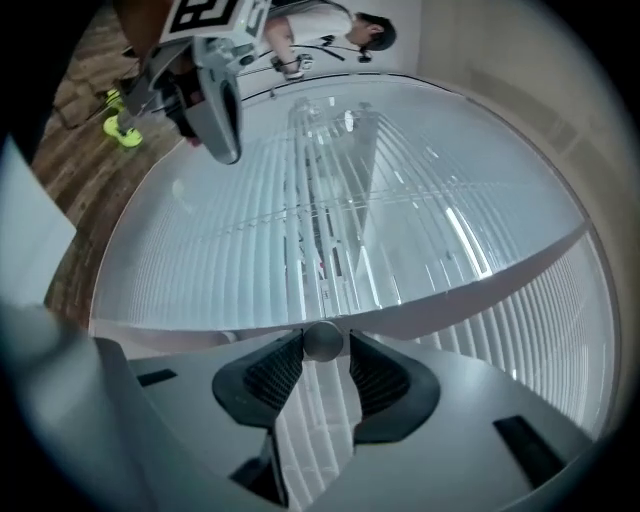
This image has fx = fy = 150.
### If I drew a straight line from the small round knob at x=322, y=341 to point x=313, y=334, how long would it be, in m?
roughly 0.009 m

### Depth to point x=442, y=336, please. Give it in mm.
Depth: 100 mm.

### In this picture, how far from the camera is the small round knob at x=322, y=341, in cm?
It's 10.7 cm away.

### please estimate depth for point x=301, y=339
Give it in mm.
103 mm.

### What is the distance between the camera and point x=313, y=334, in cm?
Roughly 10.8 cm from the viewpoint.

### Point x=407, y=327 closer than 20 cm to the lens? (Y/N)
Y

